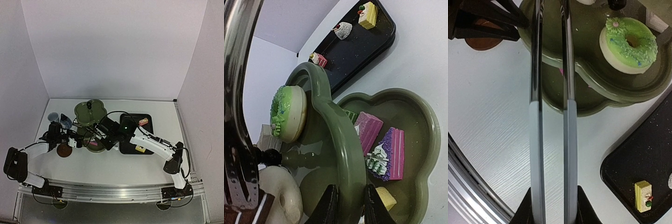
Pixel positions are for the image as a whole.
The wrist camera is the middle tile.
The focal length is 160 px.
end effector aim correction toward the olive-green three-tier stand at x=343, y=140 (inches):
0.2 left, 1.0 up
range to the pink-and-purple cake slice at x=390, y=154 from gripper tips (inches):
4.5
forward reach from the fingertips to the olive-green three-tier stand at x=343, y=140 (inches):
0.8
